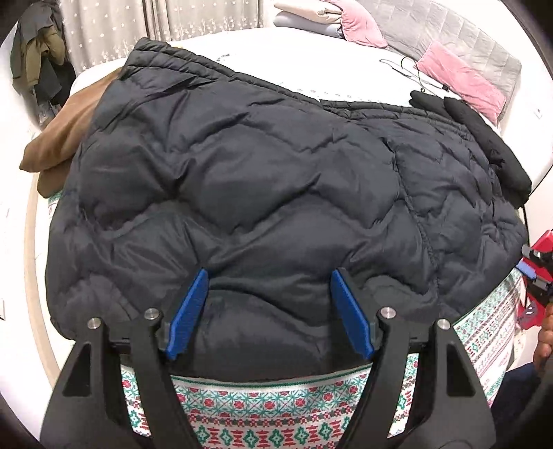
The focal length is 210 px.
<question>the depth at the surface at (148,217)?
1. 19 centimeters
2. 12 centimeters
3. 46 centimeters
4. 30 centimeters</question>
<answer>2</answer>
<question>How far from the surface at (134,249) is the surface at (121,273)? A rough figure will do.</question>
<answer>2 centimeters</answer>
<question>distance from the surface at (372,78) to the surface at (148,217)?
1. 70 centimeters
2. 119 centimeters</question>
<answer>1</answer>
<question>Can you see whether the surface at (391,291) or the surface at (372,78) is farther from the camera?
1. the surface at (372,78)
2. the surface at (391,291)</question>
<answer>1</answer>
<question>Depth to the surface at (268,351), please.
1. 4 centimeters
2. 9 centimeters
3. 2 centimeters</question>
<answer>2</answer>
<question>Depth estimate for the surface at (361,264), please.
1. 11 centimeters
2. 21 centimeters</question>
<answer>1</answer>
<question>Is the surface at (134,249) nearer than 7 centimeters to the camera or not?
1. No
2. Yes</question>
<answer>1</answer>
